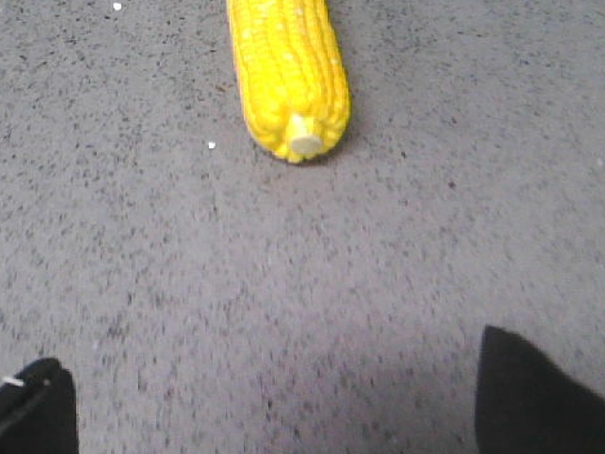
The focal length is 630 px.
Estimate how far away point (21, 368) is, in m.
0.268
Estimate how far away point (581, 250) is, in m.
0.294
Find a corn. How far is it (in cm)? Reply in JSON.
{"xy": [285, 47], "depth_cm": 28.4}
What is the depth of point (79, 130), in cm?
32.0
